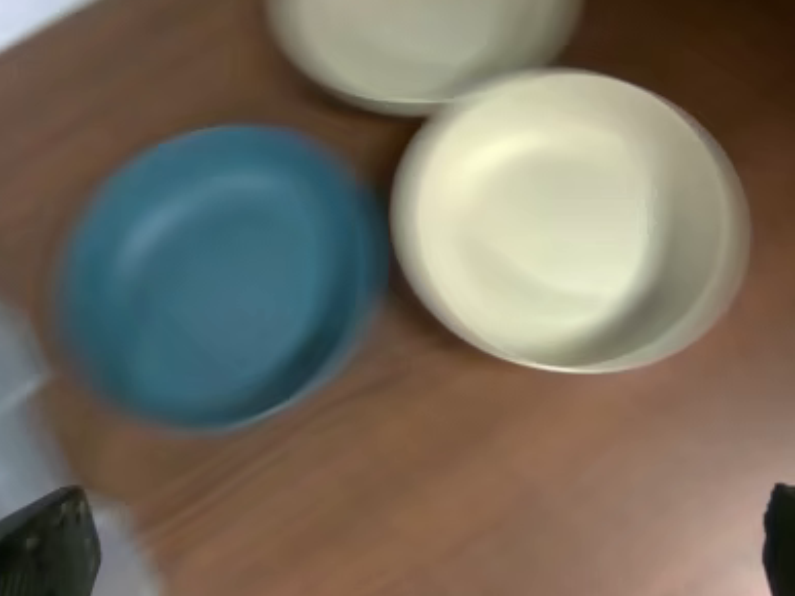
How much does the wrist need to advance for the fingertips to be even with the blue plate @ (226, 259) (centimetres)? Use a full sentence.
The remaining forward travel before the fingers are even with the blue plate @ (226, 259) is 35.6 cm.
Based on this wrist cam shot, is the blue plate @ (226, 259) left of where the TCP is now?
Yes.
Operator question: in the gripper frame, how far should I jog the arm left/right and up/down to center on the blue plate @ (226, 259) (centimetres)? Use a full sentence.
The in-plane displacement from the gripper axis to the blue plate @ (226, 259) amounts to 13.3 cm to the left and 10.8 cm down.
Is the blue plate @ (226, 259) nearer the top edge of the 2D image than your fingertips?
Yes.
